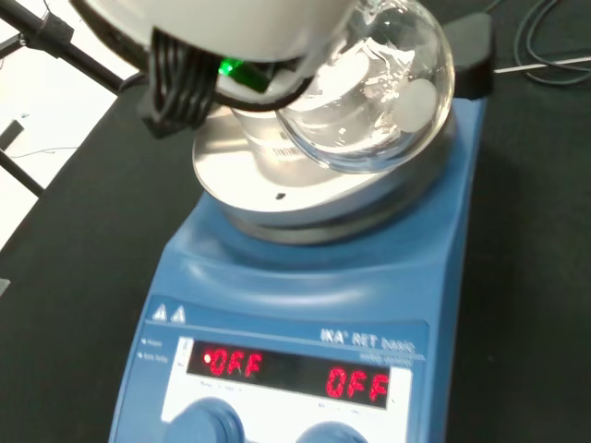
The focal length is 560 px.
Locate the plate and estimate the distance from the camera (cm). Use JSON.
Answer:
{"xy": [314, 190], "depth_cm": 26.1}

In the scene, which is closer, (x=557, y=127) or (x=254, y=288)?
(x=254, y=288)

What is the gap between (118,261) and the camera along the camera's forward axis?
16.53 inches

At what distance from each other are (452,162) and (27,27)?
1.521 feet

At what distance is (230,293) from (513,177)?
0.190 m

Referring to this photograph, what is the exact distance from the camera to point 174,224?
42.6cm

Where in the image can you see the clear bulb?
[369,88]

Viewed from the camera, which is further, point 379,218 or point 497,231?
point 497,231

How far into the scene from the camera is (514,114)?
15.07 inches

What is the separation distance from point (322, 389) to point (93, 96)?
2.193 m

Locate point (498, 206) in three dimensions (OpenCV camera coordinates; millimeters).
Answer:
(119, -10, 338)

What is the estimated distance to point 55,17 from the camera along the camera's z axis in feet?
1.932

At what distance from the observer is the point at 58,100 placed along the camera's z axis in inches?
90.17

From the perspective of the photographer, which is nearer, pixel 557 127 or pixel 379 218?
pixel 379 218

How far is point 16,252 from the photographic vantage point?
1.552ft

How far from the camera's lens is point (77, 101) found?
7.285 ft

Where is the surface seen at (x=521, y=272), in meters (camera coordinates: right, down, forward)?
(0.119, 0.027, 0.303)

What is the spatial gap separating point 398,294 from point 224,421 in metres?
0.095

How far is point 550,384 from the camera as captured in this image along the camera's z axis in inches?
10.27
